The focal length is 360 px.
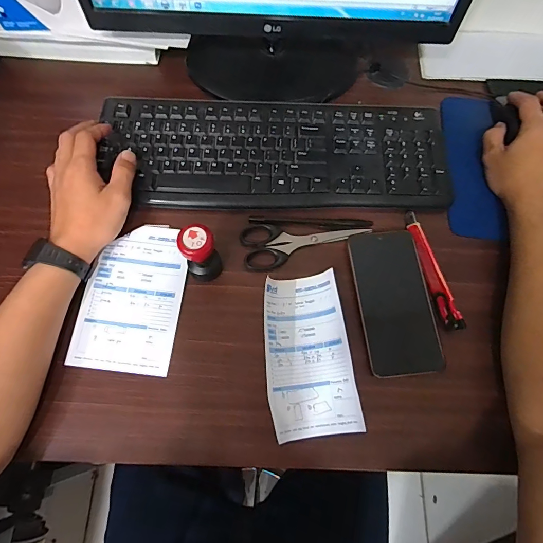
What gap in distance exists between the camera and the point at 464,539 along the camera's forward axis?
93.8 centimetres

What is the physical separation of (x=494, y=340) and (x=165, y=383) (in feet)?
1.154

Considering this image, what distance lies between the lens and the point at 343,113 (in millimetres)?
472

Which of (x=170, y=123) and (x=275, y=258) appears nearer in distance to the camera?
(x=275, y=258)

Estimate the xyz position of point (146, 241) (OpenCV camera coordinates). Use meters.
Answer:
(-0.145, -0.034, 0.415)

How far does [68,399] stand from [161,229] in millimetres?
203

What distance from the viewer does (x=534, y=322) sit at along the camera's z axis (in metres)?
0.352

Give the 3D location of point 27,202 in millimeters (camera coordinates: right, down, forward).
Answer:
(-300, -85, 442)

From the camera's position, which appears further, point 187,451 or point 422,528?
point 422,528

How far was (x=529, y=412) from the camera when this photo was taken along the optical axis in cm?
32.8

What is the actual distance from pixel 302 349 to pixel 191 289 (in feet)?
0.455

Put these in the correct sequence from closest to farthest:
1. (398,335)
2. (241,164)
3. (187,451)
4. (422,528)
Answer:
(187,451)
(398,335)
(241,164)
(422,528)

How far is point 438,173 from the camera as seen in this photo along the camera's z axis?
1.449 ft

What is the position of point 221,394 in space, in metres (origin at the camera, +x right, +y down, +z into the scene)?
(-0.052, 0.126, 0.370)

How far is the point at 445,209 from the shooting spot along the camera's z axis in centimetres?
44.1

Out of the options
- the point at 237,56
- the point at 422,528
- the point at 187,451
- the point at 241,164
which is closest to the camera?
the point at 187,451

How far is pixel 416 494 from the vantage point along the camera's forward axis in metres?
1.019

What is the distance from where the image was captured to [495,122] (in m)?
0.478

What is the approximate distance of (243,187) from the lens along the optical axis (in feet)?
1.419

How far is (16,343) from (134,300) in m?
0.112

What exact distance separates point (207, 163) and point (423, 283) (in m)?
0.291

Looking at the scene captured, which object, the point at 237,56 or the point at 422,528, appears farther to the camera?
the point at 422,528

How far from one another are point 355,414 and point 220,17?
463 millimetres
